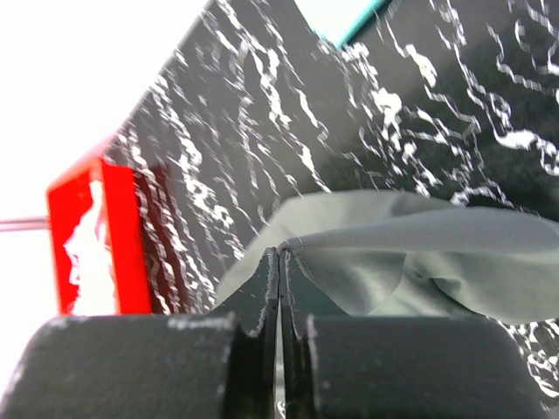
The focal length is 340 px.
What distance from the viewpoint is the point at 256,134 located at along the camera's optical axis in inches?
20.54

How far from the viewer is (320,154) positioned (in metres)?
0.46

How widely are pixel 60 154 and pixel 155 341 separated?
874 millimetres

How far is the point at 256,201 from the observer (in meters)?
0.53

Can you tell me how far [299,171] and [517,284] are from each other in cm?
28.4

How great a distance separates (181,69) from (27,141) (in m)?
0.35

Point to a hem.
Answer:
[393, 253]

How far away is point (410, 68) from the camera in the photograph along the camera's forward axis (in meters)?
0.38

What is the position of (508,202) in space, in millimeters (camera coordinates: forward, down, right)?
(331, -10, 221)

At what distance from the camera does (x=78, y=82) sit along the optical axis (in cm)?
60.8

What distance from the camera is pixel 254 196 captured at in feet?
1.73

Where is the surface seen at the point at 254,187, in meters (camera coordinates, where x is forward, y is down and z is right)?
(0.526, -0.040, -0.043)

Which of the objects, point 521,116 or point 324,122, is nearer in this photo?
point 521,116

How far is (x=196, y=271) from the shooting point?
0.62m

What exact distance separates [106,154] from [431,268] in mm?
761

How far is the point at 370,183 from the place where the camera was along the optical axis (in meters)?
0.41

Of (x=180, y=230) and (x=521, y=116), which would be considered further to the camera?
(x=180, y=230)

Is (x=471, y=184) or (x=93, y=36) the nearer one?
(x=471, y=184)
